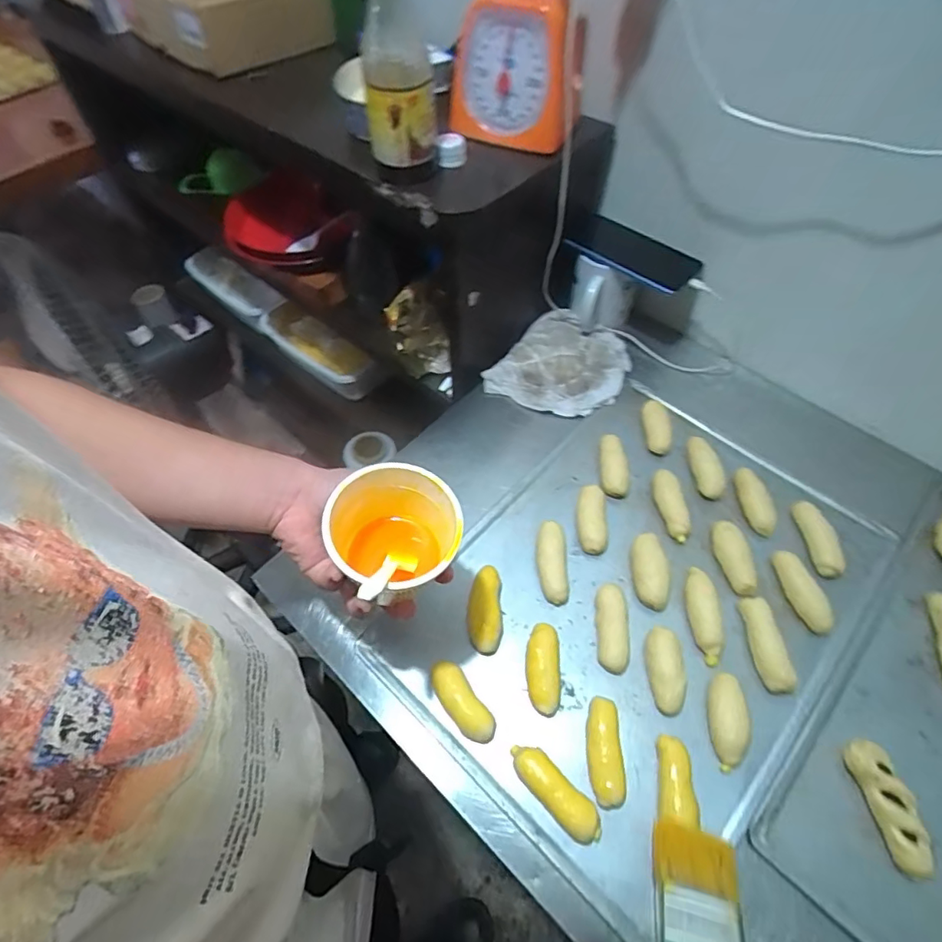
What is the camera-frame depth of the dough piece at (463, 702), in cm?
45.5
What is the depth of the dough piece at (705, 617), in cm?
48.5
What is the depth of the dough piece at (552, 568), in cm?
52.0
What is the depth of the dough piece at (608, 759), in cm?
42.7
